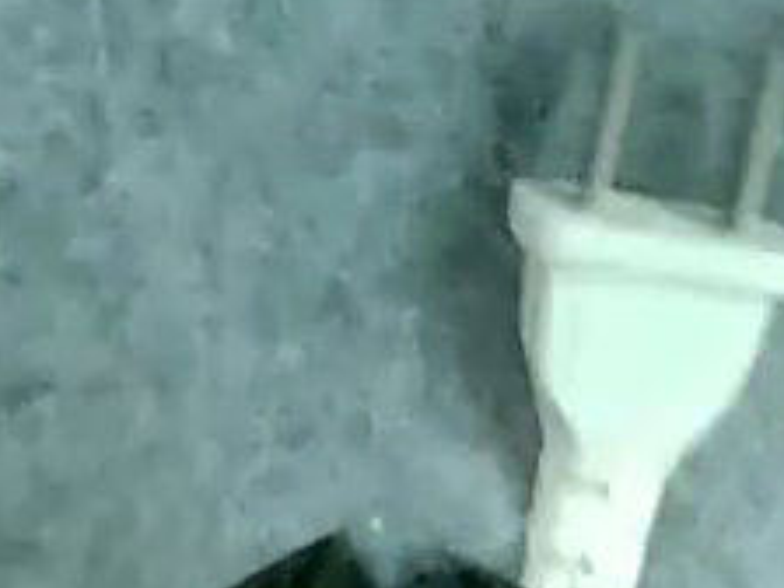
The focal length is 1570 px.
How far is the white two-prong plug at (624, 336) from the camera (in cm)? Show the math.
Physical size ≈ 2.1 cm
Edge pixels: (524, 341), (769, 331)
Apparent size = √((769 - 524)² + (341 - 331)²) = 245 px
Distance from the camera = focal length · physical size / apparent size = 1570 · 2.1 / 245 = 13.5 cm
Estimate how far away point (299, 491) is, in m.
0.14
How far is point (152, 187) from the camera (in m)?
0.13
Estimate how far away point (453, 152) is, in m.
0.14
